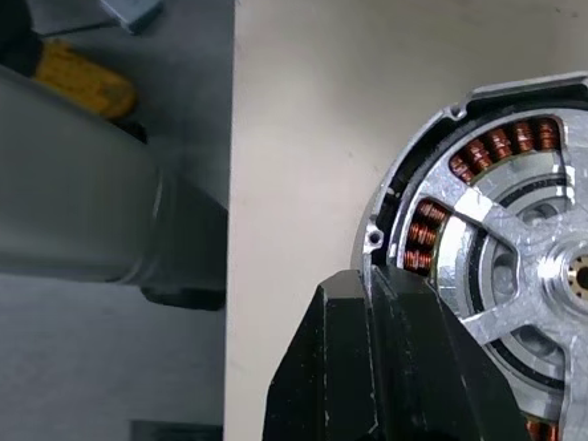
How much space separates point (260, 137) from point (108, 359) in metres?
0.734

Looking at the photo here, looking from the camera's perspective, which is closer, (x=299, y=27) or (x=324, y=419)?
(x=324, y=419)

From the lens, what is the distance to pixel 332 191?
140 millimetres

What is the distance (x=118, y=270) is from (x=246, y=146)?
17.5 centimetres

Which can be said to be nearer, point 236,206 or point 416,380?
point 416,380

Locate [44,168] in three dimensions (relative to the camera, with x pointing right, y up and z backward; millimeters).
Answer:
(-106, 22, -224)

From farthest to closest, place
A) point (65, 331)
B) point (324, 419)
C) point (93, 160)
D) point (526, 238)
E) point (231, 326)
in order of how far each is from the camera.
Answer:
1. point (65, 331)
2. point (93, 160)
3. point (231, 326)
4. point (526, 238)
5. point (324, 419)

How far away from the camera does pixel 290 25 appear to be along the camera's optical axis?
0.149 m

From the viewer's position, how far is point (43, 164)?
8.78 inches

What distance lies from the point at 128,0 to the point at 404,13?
0.773 metres

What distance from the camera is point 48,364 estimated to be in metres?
0.785

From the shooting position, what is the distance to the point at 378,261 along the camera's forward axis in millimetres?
114

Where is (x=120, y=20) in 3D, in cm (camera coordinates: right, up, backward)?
(-26.7, 30.7, -80.9)

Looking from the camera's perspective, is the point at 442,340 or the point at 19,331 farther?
the point at 19,331

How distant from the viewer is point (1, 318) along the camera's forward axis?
0.794m

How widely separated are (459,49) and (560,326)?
0.275ft

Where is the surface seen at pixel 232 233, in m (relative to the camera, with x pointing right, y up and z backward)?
(-0.016, -0.003, -0.136)

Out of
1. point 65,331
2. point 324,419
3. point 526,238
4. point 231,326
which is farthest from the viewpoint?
point 65,331

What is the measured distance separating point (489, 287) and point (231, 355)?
0.064 metres

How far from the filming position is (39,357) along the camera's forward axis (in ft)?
2.579

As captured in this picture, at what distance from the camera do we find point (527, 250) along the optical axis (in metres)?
0.105

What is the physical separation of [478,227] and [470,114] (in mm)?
27

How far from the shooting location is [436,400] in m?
0.061
